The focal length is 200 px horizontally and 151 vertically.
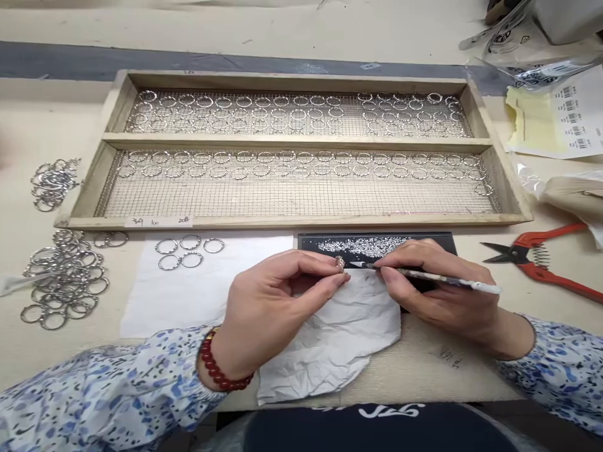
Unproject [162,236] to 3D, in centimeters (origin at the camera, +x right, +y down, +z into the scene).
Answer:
(-14.9, 1.5, 22.9)

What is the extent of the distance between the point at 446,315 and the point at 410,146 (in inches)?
9.34

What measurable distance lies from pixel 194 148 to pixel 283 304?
257 mm

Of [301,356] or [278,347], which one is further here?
[301,356]

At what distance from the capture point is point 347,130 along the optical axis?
0.258m

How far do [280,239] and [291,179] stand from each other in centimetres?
9.6

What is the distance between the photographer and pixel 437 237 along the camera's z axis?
0.215 meters

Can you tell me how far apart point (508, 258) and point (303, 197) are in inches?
9.91

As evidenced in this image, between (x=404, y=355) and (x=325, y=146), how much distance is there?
0.305 metres

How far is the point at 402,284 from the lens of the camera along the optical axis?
14.7cm

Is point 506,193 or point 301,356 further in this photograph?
point 506,193

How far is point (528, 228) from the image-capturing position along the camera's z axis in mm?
218

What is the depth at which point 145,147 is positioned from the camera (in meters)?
0.261

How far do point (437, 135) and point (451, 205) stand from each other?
134 mm

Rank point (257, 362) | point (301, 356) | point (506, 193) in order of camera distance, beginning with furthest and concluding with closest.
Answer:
point (506, 193), point (301, 356), point (257, 362)

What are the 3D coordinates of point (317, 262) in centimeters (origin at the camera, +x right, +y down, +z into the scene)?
(1.4, 4.0, 16.3)

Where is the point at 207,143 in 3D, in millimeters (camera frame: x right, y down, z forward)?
(-108, -127, 243)

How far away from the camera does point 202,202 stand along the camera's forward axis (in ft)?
0.766

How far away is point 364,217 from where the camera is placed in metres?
0.199

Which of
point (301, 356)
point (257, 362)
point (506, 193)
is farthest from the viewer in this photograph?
point (506, 193)

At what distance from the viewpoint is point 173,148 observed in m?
0.256

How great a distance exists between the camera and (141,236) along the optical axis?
0.232 metres

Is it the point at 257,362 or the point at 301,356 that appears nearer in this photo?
the point at 257,362
